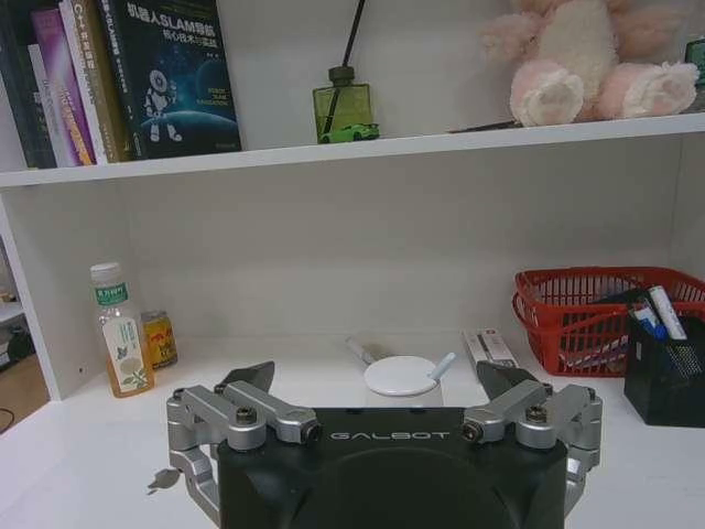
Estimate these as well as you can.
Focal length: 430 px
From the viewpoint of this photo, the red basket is 571 mm away.
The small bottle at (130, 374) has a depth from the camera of 636 mm.
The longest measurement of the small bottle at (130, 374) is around 199 mm.
